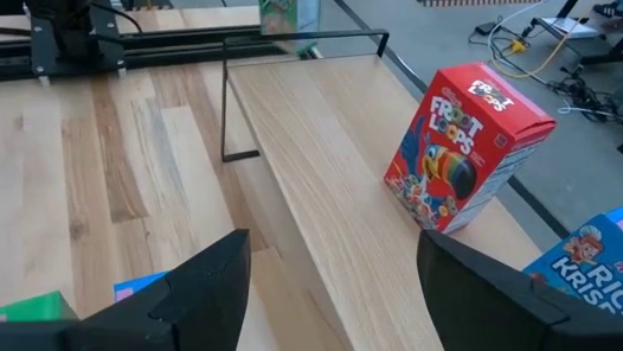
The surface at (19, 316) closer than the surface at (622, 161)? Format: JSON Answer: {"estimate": true}
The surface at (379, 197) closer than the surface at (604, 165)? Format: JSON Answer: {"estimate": true}
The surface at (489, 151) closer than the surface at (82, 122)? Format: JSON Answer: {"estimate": true}
